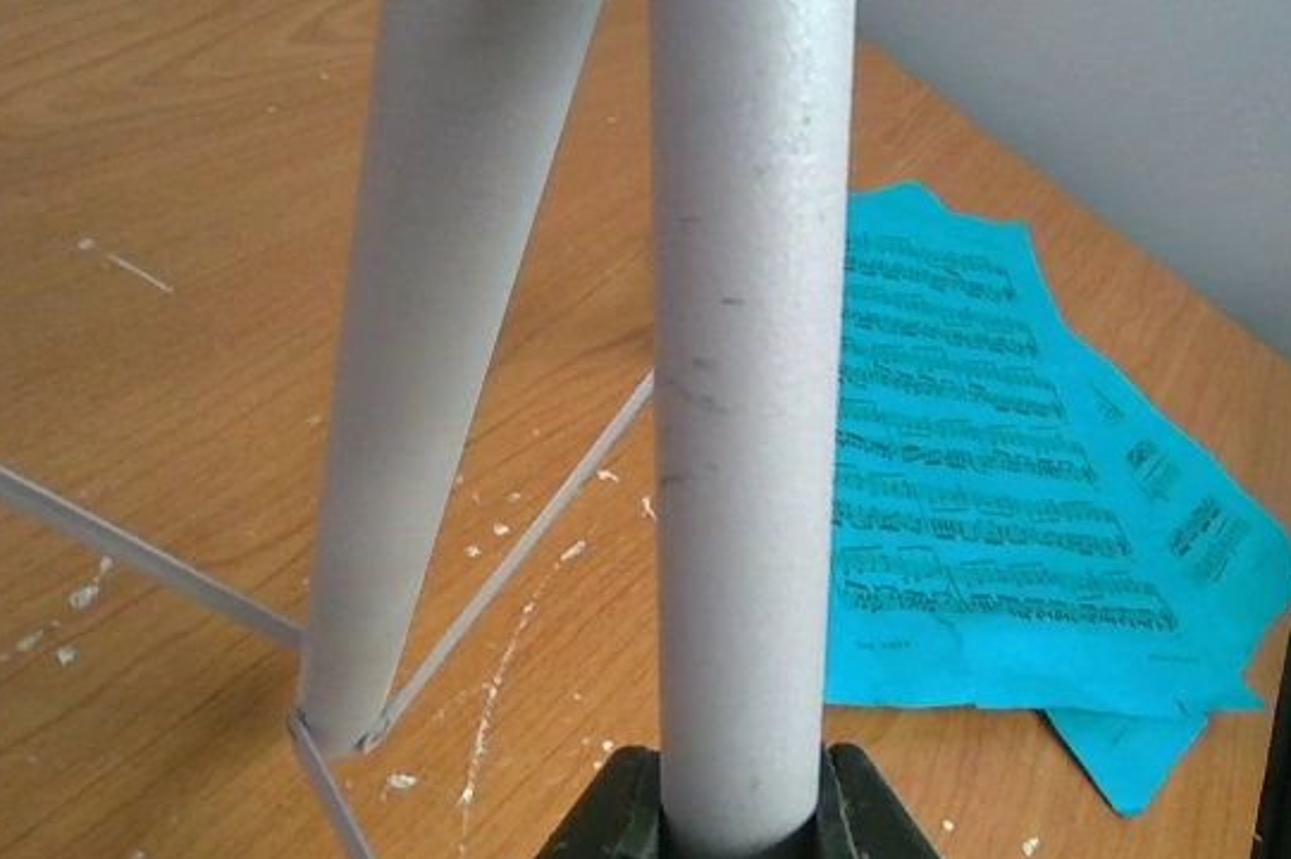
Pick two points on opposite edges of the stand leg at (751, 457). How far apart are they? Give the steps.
Real size ~ 1.3 cm
Edges: (658, 453), (832, 462)
Apparent size = sqrt((832 - 658)**2 + (462 - 453)**2) = 174 px
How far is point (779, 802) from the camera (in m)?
0.074
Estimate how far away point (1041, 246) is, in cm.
55.1
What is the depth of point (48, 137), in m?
0.321
